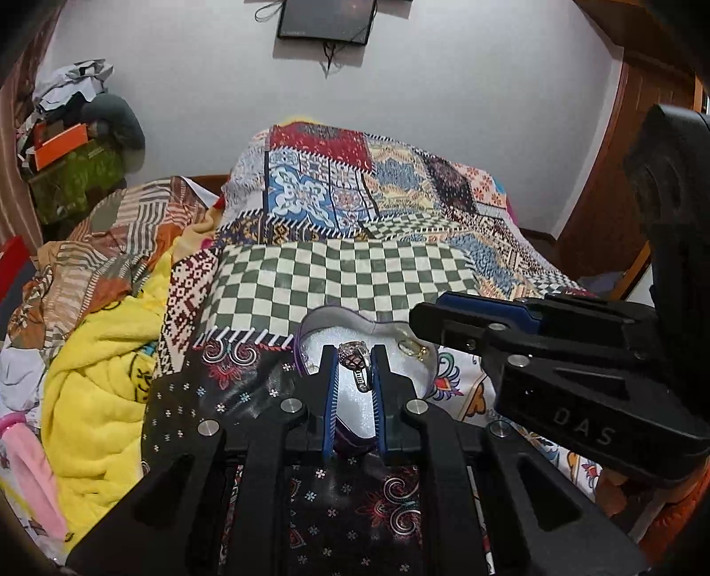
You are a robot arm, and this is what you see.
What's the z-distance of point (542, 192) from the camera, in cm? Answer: 162.7 cm
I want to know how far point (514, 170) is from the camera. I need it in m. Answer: 1.479 m
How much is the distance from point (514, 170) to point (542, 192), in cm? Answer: 39.8 cm
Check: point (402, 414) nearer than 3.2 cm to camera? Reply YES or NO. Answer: NO
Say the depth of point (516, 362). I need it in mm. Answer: 67 mm
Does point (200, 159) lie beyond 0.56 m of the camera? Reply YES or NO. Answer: YES
